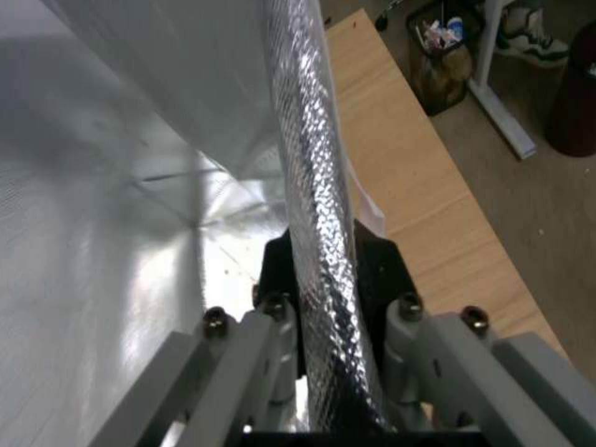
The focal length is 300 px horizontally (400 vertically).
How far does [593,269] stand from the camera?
89.0 centimetres

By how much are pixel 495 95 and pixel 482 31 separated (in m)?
0.204

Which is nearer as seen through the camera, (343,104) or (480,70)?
(343,104)

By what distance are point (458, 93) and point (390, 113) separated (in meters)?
0.997

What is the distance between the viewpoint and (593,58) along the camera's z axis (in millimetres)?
915

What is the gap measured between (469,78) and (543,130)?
0.310 metres

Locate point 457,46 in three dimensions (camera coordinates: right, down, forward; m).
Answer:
(0.592, -0.493, 1.109)

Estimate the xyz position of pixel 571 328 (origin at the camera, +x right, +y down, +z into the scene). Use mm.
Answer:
(783, 227, 851)

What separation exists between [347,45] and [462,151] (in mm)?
831

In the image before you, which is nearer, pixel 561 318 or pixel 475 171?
pixel 561 318

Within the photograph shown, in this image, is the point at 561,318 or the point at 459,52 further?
the point at 459,52

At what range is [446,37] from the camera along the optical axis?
45.23 inches

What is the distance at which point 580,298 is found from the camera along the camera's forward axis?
0.871 metres

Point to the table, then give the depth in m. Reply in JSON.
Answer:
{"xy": [399, 155], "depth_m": 0.429}

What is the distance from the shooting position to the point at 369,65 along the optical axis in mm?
519

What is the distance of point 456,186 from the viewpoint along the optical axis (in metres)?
0.382

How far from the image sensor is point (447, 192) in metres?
0.384

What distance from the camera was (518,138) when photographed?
1.088m
